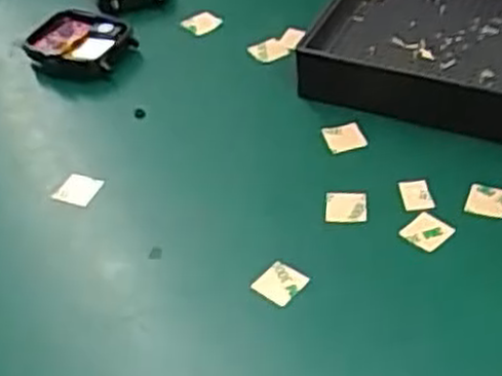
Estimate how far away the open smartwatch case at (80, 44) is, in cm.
38.0
